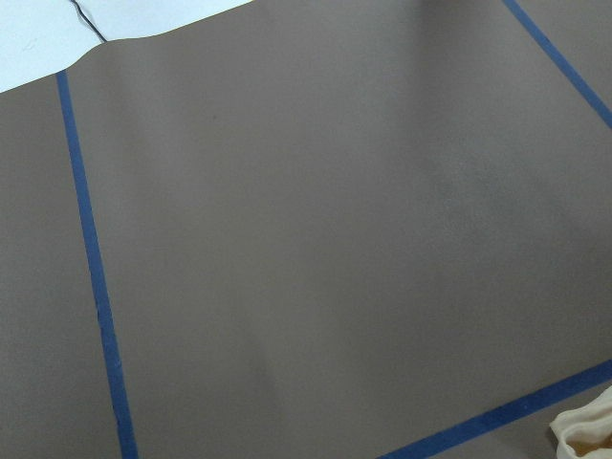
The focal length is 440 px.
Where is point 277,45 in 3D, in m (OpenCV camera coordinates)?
(-0.026, -0.168, 0.400)

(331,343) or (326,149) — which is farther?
(326,149)

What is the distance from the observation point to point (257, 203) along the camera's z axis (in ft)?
1.11

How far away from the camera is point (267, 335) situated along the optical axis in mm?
296

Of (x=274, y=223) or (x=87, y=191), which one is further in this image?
(x=87, y=191)

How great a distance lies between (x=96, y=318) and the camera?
31.3 cm

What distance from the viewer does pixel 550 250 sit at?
0.30m

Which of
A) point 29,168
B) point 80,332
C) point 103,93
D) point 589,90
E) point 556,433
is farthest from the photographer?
point 103,93

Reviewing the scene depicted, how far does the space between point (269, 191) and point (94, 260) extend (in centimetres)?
14.0

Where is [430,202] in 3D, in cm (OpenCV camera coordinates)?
(9.0, -2.2, 32.2)

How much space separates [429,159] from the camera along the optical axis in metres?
0.34

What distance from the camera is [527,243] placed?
0.30 m

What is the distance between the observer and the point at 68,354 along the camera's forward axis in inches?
12.03

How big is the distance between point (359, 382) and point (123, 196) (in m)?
0.23

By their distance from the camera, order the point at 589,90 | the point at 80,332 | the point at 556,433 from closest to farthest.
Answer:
the point at 556,433
the point at 80,332
the point at 589,90

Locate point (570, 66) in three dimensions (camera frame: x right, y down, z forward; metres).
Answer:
(0.213, -0.134, 0.357)

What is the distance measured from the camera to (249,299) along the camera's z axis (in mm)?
307

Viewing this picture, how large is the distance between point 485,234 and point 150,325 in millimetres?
240

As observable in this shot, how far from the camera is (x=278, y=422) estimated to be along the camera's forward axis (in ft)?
0.90

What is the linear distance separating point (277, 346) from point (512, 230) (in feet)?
0.58

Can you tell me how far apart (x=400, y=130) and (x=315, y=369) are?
19.3 centimetres

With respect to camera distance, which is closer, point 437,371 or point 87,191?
point 437,371

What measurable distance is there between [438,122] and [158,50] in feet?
0.86
